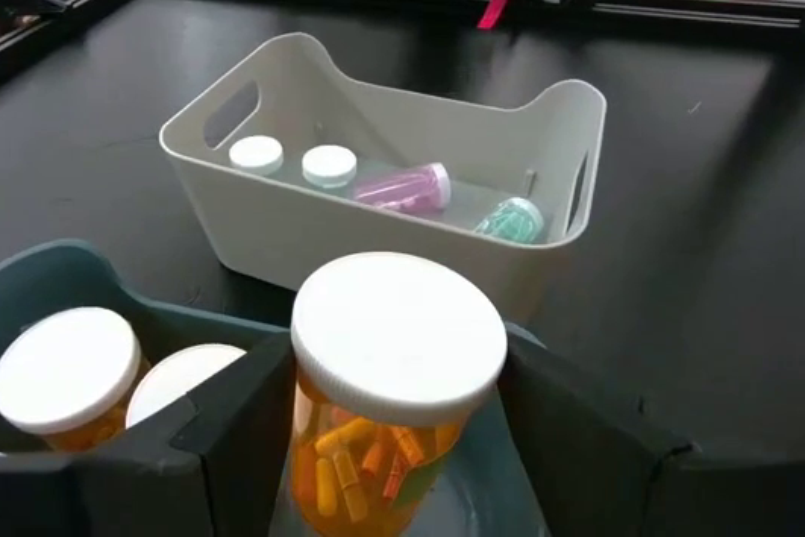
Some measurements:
Question: Quick sanity check: is the orange medicine bottle at (381, 433) closer than 40 mm to the end effector tips? Answer yes or no.
Answer: Yes.

Question: Which side would I find the white bin at (320, 223) on relative to my fingers, left or right?
Answer: left

Question: What is the depth value of the cap at (399, 337), in mm?
Answer: 96

Question: Would the gripper still be short of the white bin at (320, 223) after advancing 240 mm in the direction it points? Answer yes or no.
Answer: No.

